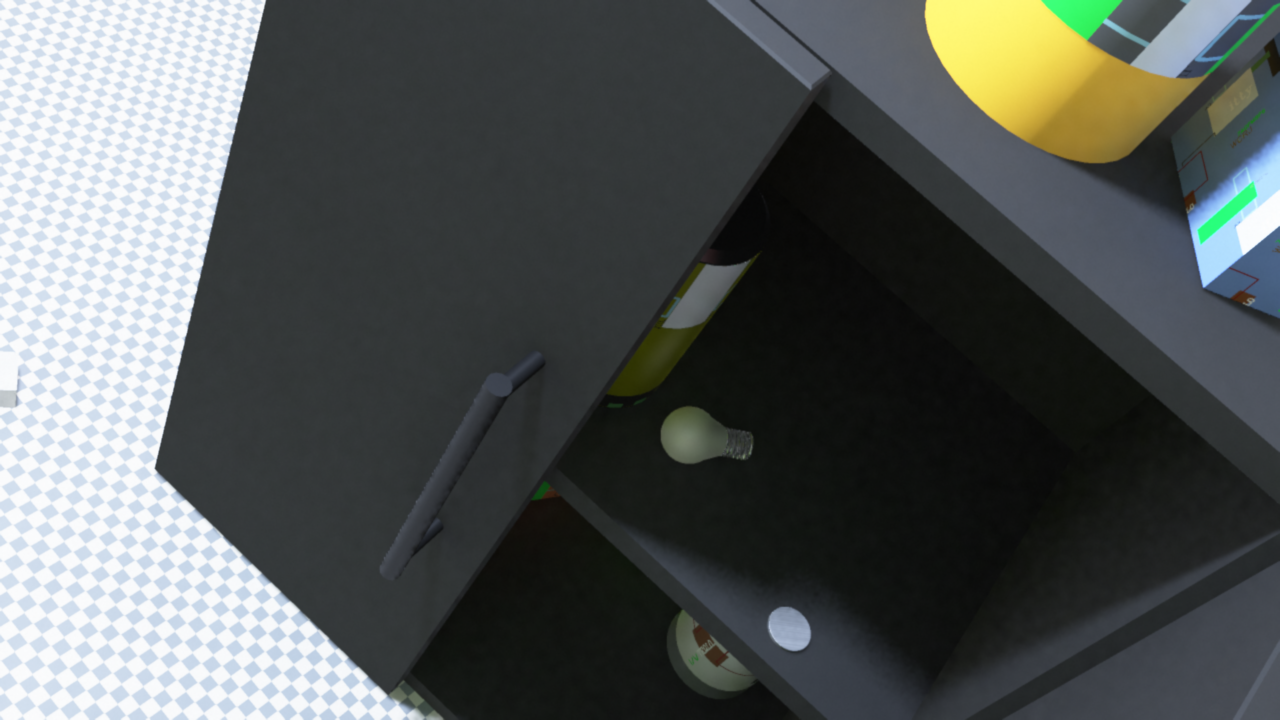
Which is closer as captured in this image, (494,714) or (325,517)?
(325,517)

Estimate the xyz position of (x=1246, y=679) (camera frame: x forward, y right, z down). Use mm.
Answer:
(343, 156, 82)

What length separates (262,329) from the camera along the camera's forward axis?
0.651m

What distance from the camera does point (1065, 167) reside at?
1.408 feet

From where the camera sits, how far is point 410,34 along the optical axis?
0.485m

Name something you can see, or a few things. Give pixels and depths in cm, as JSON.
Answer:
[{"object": "coin", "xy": [789, 629], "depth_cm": 59.8}]

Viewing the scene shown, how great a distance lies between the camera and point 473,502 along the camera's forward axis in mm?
625

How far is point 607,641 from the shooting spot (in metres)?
0.852

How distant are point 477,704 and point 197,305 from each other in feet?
0.955

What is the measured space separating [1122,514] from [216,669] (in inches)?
19.63

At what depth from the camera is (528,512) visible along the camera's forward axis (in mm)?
882

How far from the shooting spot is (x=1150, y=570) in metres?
0.479

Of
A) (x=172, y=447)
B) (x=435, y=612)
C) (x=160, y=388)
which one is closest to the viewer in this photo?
(x=435, y=612)

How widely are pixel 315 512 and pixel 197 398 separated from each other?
3.57 inches

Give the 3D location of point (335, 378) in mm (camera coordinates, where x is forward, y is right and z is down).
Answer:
(637, -145, 9)

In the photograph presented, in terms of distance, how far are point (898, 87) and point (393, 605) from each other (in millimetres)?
434

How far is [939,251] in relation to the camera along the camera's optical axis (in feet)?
2.370
